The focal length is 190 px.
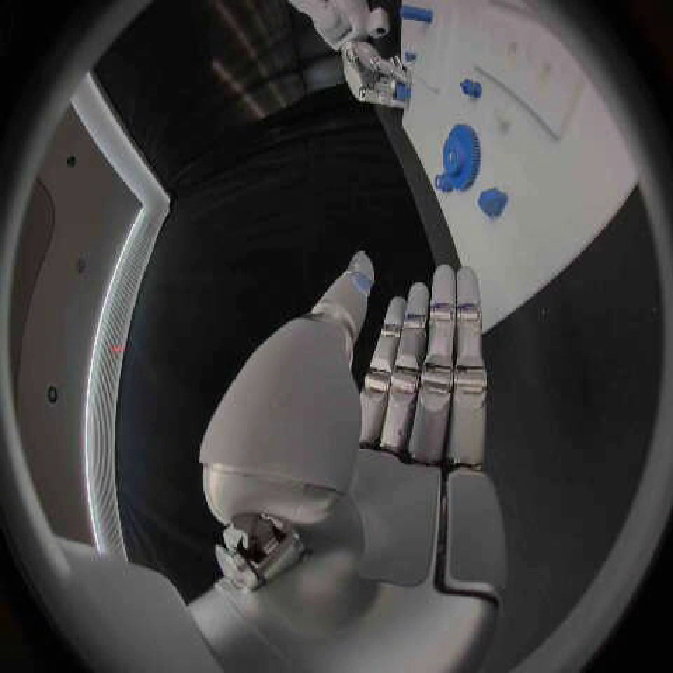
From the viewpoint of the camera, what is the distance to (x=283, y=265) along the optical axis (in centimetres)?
73.5

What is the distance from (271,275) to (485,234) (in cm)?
73.5

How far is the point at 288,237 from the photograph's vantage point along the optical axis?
2.557 feet

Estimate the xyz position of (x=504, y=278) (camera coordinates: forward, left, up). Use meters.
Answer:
(0.140, -0.160, 0.045)

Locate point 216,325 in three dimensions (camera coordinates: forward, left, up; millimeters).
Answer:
(712, 514, 35)

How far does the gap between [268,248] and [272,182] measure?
0.404m

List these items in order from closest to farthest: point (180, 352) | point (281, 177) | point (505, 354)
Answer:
point (505, 354) → point (180, 352) → point (281, 177)

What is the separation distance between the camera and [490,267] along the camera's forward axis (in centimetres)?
15.9

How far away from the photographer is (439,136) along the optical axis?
0.618ft

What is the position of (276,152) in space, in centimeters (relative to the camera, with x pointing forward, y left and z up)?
(98.7, 40.1, 95.9)

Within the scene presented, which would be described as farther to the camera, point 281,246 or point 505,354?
point 281,246

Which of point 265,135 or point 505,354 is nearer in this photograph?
point 505,354

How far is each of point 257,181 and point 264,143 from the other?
0.333 metres

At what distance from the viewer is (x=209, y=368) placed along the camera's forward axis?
66.7 centimetres

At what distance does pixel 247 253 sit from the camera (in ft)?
2.598

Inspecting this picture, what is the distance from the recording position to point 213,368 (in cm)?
66.6

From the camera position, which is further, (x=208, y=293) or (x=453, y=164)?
(x=208, y=293)

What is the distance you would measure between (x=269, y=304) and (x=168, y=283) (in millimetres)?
715

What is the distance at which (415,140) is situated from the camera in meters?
0.262

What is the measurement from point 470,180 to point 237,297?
2.671 ft

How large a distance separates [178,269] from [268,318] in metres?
0.700

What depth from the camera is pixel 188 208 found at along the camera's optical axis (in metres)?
0.986

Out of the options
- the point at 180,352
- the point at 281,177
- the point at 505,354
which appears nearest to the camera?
the point at 505,354
